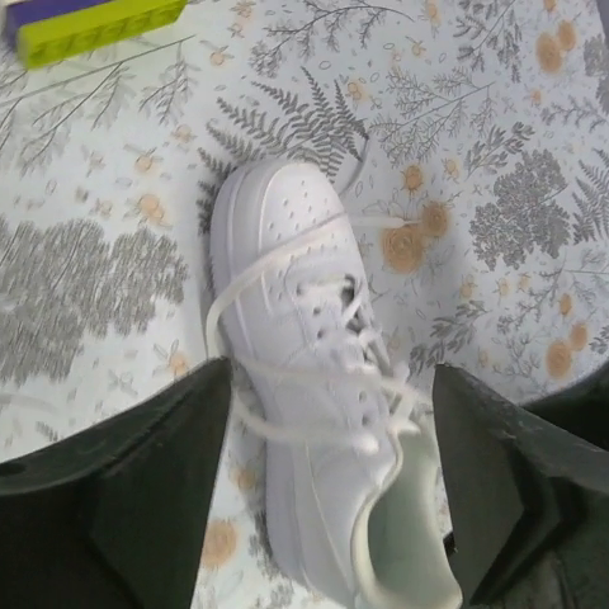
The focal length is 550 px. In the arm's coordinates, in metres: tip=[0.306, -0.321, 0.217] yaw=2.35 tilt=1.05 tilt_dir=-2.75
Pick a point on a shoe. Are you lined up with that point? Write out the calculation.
Shoe: at (307, 368)
Spot straight below the gripper: (141, 359)
Gap right in the picture ≈ 0.071 m
Gap up in the picture ≈ -0.004 m
Picture right, in the arm's axes = (cos(yaw), sin(yaw)) = (cos(2.35), sin(2.35)) = (-0.703, 0.711)
Picture up, in the arm's axes = (-sin(yaw), cos(yaw)) = (-0.711, -0.703)
Move = gap right × picture right + gap up × picture up = 0.071 × (-0.703, 0.711) + (-0.004) × (-0.711, -0.703) = (-0.047, 0.053) m
Goal = tip + move = (0.306, -0.321) + (-0.047, 0.053) = (0.259, -0.268) m
Distance to move = √((-0.047)² + 0.053²) = 0.071 m
Lined up (within 0.02 m)? 0.071 ≥ 0.02, so no
